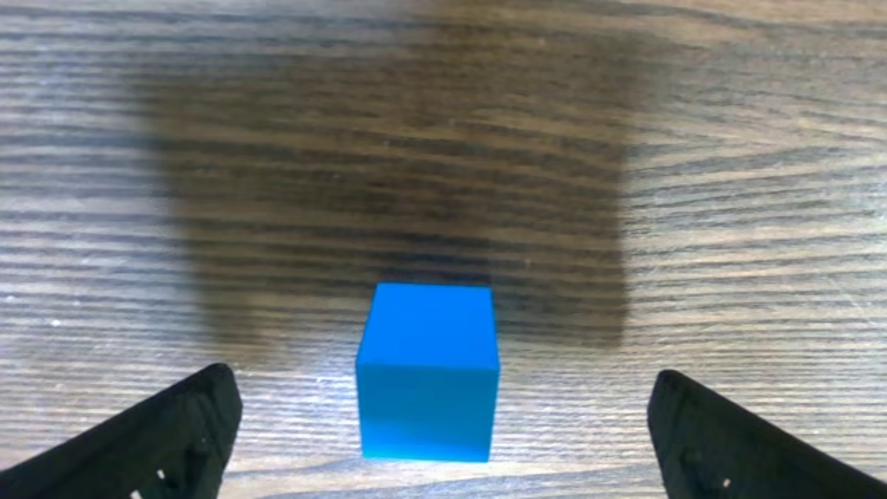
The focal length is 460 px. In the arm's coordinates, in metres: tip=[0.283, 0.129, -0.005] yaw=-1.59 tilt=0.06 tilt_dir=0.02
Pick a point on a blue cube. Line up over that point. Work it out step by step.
Blue cube: at (427, 370)
Spot straight below the gripper: (442, 393)
Gap right in the image ≈ -0.003 m
Gap up in the image ≈ 0.018 m
Image right, in the arm's axes = (cos(yaw), sin(yaw)) = (cos(-1.59), sin(-1.59)) = (-0.019, -1.000)
Image up, in the arm's axes = (-sin(yaw), cos(yaw)) = (1.000, -0.019)
Move = gap right · image right + gap up · image up = -0.003 · (-0.019, -1.000) + 0.018 · (1.000, -0.019) = (0.018, 0.003) m
Target = tip + move = (0.283, 0.129) + (0.018, 0.003) = (0.301, 0.132) m
Distance to move = √(0.018² + 0.003²) = 0.018 m
Lined up to begin with (within 0.02 m)? 0.018 < 0.02, so yes
